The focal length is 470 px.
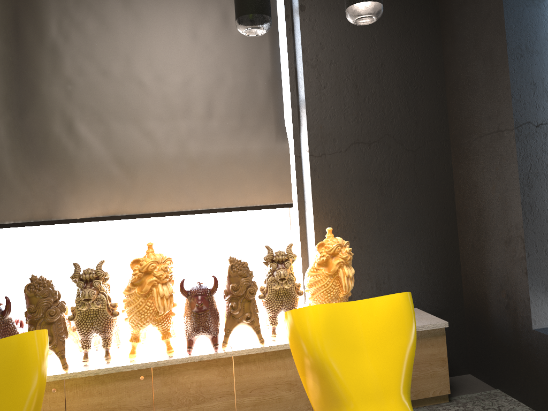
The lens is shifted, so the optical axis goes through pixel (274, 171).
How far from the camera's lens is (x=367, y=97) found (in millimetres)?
3435

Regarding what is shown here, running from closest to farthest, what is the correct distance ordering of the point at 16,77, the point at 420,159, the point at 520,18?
the point at 520,18 < the point at 16,77 < the point at 420,159

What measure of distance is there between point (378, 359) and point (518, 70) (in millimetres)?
1947

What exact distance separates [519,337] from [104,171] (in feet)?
9.45

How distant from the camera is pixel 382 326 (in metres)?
2.23

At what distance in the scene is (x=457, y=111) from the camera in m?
3.45

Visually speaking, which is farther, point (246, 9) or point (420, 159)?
point (420, 159)

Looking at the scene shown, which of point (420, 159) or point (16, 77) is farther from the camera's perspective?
point (420, 159)

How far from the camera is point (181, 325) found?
3219 mm

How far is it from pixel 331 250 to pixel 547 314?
1369 mm

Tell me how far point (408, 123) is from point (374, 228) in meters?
0.82

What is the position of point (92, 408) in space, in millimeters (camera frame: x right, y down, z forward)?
(-981, 1286, 2563)

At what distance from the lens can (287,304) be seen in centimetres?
283

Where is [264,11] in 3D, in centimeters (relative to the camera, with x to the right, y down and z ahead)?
(-3, -53, 156)

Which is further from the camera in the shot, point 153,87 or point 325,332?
point 153,87

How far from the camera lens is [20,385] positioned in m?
1.93

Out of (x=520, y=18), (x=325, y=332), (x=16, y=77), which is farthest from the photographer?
(x=16, y=77)

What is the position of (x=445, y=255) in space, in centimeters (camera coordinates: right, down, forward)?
(126, 62, 349)

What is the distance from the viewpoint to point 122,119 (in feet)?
10.8

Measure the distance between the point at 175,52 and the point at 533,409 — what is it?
326 centimetres

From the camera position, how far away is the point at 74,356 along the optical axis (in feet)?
9.14

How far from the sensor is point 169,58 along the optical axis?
3.37m

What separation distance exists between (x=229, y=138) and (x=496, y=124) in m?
1.80
